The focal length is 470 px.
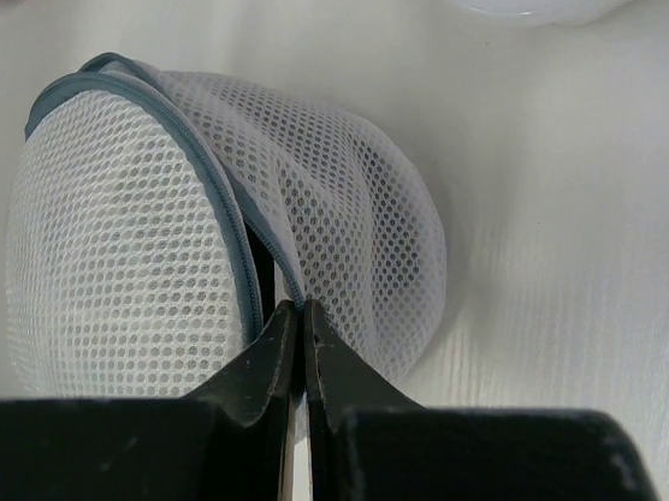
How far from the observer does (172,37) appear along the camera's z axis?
1.125 feet

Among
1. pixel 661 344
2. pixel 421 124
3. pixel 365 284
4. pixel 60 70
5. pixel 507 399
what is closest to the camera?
pixel 365 284

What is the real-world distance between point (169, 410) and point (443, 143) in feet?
0.762

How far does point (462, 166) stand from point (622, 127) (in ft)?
0.228

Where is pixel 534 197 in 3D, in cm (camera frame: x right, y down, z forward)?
(9.4, -2.5, 22.4)

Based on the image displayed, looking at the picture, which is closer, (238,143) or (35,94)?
(238,143)

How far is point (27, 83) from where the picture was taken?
43.7cm

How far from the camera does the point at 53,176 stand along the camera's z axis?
0.522 feet

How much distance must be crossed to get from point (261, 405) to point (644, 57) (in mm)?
224

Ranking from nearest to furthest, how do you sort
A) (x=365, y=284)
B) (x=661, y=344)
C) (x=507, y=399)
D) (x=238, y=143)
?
(x=238, y=143)
(x=365, y=284)
(x=661, y=344)
(x=507, y=399)

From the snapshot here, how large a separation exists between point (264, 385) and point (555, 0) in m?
0.125

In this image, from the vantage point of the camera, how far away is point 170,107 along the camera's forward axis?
13.7 centimetres

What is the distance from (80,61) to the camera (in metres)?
0.397

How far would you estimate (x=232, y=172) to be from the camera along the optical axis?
134mm

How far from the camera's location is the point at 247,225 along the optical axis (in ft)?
0.443

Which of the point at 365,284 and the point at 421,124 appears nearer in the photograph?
the point at 365,284

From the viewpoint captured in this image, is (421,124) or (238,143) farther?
(421,124)

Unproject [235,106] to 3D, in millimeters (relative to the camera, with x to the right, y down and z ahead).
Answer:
(-34, -50, 161)

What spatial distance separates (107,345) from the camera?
0.144 m

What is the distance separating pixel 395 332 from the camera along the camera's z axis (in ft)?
0.630

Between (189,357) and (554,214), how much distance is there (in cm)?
17.3

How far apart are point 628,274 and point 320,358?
0.170m

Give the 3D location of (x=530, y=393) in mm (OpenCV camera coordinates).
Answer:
(91, 67, 222)
